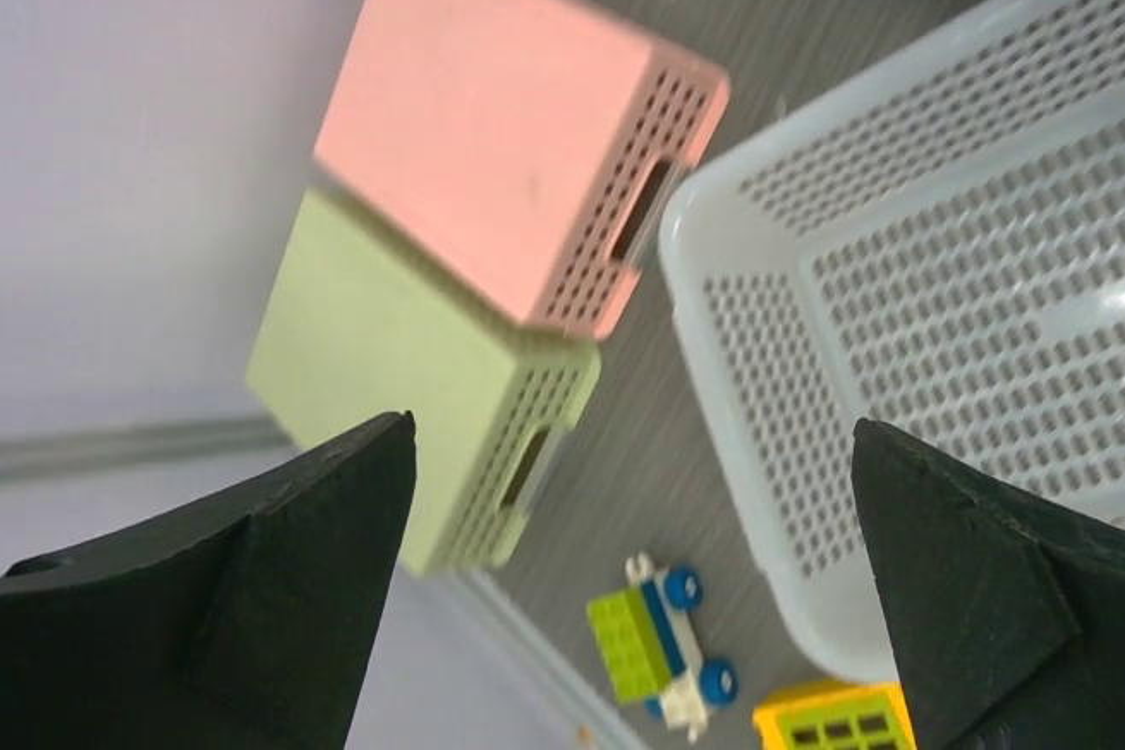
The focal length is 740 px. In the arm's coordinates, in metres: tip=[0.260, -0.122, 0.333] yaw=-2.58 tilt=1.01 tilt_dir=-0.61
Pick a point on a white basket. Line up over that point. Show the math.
White basket: pixel (1026, 260)
Where the gripper would land: (940, 384)
Gap right in the image: about 0.045 m
Gap up in the image: about 0.067 m
Image right, in the arm's axes = (cos(yaw), sin(yaw)) = (cos(-2.58), sin(-2.58)) = (-0.846, -0.533)
Image up, in the arm's axes = (-sin(yaw), cos(yaw)) = (0.533, -0.846)
Move = gap right * image right + gap up * image up = 0.045 * (-0.846, -0.533) + 0.067 * (0.533, -0.846) = (-0.002, -0.081) m
Target = tip + move = (0.260, -0.122) + (-0.002, -0.081) = (0.258, -0.203) m
Length of the move = sqrt((-0.002)^2 + (-0.081)^2) = 0.081 m
Already lined up (within 0.02 m)? 0.081 >= 0.02, so no
